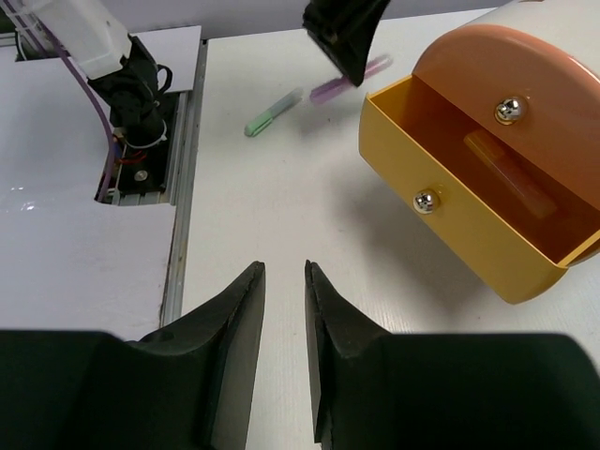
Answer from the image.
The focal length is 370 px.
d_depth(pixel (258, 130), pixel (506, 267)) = 27 centimetres.
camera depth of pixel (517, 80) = 27 centimetres.
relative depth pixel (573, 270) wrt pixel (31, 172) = -14 centimetres.
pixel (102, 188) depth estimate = 54 centimetres.
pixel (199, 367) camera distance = 6 centimetres.
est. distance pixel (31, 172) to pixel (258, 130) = 36 centimetres.
